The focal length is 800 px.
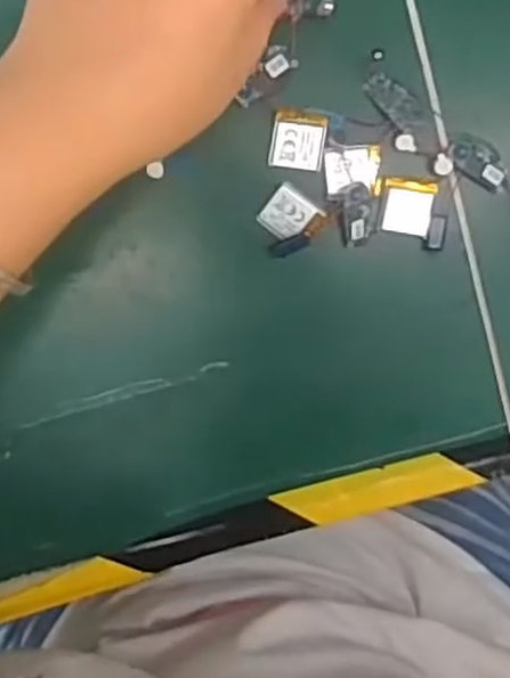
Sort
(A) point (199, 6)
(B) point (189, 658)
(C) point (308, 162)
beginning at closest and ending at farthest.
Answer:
(A) point (199, 6), (C) point (308, 162), (B) point (189, 658)

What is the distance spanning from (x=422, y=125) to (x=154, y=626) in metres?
0.271

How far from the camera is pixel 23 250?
255 mm

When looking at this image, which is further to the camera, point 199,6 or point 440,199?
point 440,199

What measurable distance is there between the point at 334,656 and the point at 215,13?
0.279 m

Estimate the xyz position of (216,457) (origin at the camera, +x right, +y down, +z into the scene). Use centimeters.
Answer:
(-1.8, 5.3, 36.1)

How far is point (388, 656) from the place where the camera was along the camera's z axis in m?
0.373

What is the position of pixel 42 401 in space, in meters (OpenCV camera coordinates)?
(-0.092, 0.027, 0.345)

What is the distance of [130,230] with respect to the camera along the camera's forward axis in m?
0.336

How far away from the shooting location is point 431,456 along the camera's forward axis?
1.153 feet

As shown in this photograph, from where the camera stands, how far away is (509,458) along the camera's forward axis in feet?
1.151

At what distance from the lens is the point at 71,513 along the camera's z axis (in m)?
0.348

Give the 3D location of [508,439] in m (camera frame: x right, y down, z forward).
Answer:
(0.109, 0.043, 0.350)

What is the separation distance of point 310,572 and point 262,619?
6.1cm

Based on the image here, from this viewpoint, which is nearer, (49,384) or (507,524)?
(49,384)

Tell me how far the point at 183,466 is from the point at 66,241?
0.113 meters

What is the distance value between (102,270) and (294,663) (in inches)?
7.63

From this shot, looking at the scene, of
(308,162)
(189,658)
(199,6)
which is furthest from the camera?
(189,658)

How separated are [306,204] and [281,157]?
0.073 ft

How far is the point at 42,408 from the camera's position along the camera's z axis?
344 millimetres

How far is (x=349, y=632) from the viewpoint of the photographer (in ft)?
1.251

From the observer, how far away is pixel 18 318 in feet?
1.110

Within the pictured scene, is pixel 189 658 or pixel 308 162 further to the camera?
pixel 189 658
